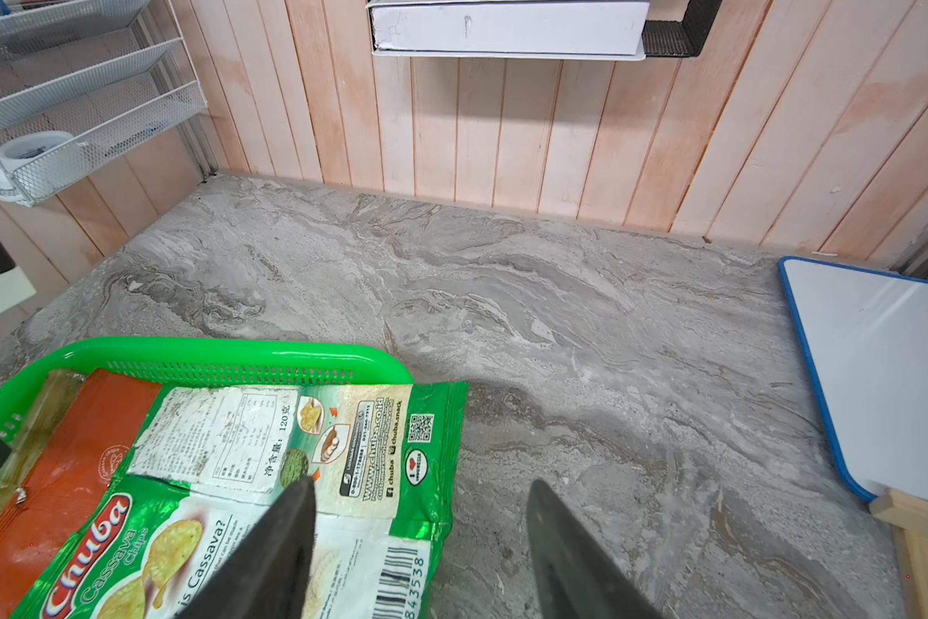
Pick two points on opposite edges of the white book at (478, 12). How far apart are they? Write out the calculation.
Actual span ≈ 25.9 cm
Edges: (369, 12), (648, 12)
Span in the image = 648 - 369 = 279 px
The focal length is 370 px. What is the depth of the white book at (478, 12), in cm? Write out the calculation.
Depth = focal length · actual span / span in the image = 370 · 25.9 / 279 = 34.3 cm
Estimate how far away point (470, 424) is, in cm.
38.5
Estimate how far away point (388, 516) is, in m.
0.256
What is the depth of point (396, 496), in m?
0.262
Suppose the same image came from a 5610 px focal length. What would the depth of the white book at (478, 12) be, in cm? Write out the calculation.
Depth = focal length · actual span / span in the image = 5610 · 25.9 / 279 = 520.8 cm
